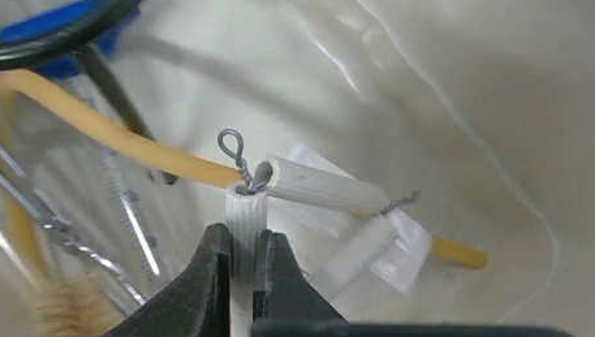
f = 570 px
- camera to the spot at (486,67) distance pls
Use a full sentence.
- The range from the camera to the spot at (486,67) is 17.7 centimetres.
- Which is the more faraway one, the spot at (415,135) or the spot at (477,55)? Use a full sentence.
- Of the spot at (415,135) and the spot at (477,55), the camera is farther from the spot at (415,135).
- depth from camera for the spot at (354,122)
Tell me briefly.
- The depth at the spot at (354,122) is 24.2 centimetres.
